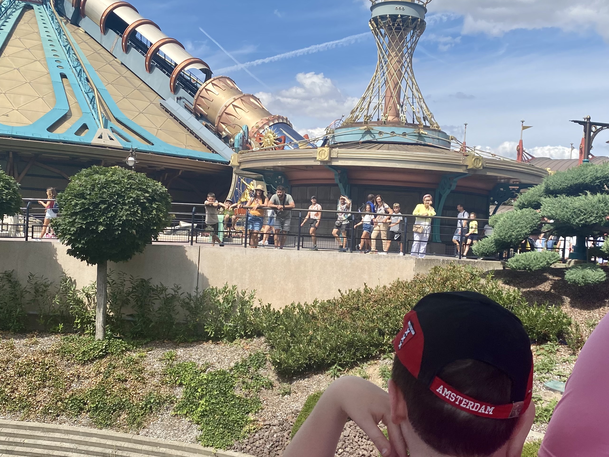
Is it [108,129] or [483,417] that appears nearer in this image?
[483,417]

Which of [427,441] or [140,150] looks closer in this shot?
[427,441]

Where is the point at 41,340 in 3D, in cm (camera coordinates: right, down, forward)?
(-677, 287, 1600)

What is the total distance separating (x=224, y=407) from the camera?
12.8 metres

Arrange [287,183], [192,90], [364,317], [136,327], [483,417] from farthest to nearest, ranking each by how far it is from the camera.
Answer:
[192,90] → [287,183] → [136,327] → [364,317] → [483,417]

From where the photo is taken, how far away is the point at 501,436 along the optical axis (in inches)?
51.0

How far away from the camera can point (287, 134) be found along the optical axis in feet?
102

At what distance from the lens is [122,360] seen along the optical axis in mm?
14837

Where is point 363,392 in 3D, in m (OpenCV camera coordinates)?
(0.14, 0.39, 1.47)

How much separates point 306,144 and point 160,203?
24.9 feet

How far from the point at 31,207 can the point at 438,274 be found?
14554mm

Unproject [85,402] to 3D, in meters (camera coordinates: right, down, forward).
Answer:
(-4.81, 3.82, 13.63)

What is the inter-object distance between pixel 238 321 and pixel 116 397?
3.46 meters

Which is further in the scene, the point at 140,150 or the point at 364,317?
the point at 140,150

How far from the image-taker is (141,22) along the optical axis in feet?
117

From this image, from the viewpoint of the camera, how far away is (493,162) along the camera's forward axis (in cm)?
1943

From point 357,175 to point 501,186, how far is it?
543 cm

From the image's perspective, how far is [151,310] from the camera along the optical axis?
16392 mm

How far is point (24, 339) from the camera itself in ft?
52.6

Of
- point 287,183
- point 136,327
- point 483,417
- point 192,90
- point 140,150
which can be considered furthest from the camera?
point 192,90

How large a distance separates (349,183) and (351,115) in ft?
13.9

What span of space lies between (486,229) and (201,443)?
11.0 meters

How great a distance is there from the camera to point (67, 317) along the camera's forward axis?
16.7 m
